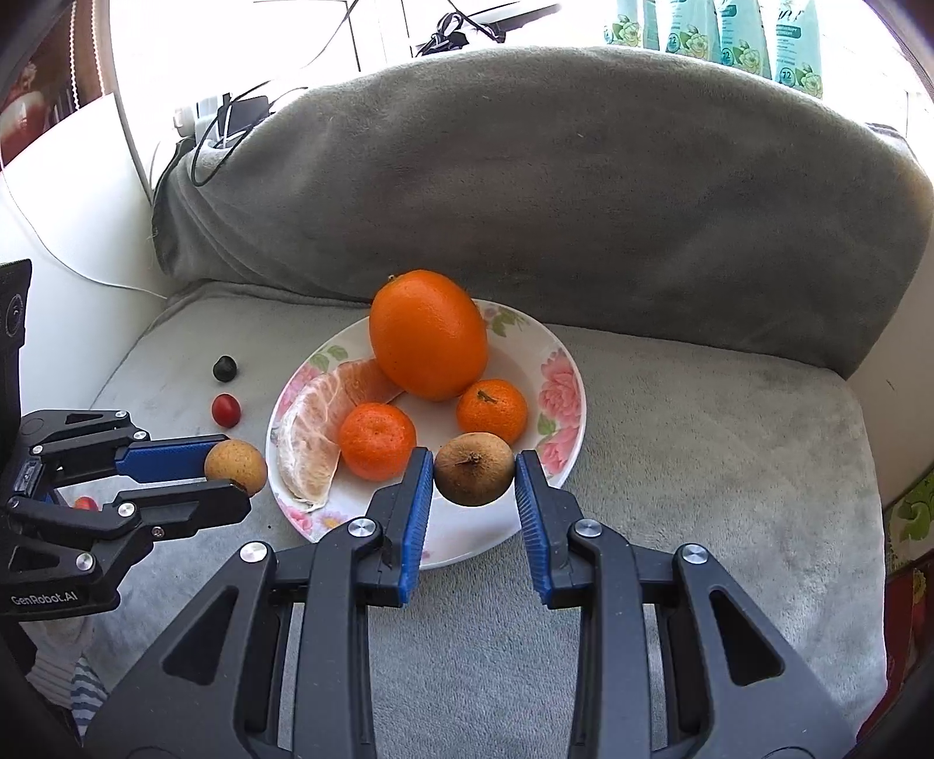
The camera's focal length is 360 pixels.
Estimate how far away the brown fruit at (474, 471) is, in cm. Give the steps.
Physical span ≈ 2.5 cm
Endpoints: (472, 432), (476, 506)
Span in the image = √((476 − 472)² + (506 − 432)²) = 74 px
Depth = focal length × physical span / span in the image = 360 × 2.5 / 74 = 12.2 cm
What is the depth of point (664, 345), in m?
0.230
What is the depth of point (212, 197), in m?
0.261
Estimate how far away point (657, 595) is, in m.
0.063
